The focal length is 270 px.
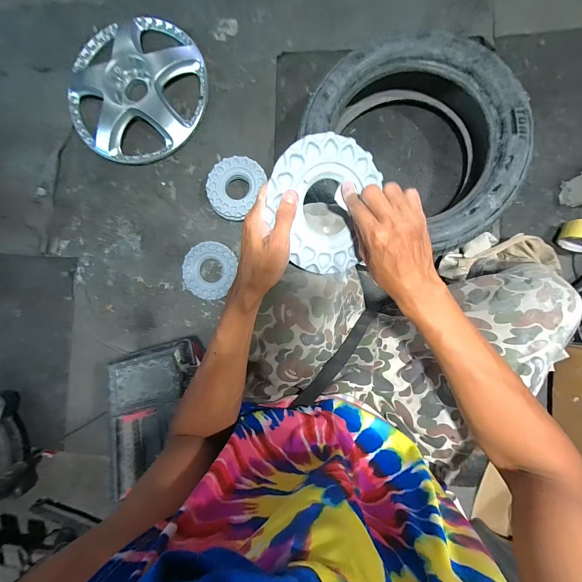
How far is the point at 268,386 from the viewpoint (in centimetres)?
39.0

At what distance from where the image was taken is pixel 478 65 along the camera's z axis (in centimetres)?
60.1

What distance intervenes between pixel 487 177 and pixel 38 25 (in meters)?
1.53

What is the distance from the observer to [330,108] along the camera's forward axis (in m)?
0.64

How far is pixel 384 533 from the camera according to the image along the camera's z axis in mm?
249

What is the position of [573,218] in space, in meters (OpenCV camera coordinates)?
(0.744, -0.191, 0.718)

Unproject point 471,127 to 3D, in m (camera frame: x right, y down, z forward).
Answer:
(0.438, -0.396, 0.661)

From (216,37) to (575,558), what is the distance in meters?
1.24

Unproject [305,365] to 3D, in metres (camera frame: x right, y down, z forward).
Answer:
(0.021, 0.111, 0.404)

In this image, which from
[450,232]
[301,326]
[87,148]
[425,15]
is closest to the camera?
[301,326]

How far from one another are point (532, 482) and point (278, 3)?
1202 mm

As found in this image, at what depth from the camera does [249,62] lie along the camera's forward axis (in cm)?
82.0

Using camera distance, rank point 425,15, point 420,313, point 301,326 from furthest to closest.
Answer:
point 425,15 → point 301,326 → point 420,313

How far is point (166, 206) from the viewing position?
82.8 centimetres

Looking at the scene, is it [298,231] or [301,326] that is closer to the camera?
[298,231]

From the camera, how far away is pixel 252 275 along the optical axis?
31.3 cm

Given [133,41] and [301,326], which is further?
[133,41]

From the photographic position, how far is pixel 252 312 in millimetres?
339

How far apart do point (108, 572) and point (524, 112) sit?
0.92m

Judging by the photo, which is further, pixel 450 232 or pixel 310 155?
pixel 450 232

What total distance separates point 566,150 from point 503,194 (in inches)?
13.74

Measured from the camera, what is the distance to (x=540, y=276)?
0.34m

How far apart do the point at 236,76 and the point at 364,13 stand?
412 millimetres
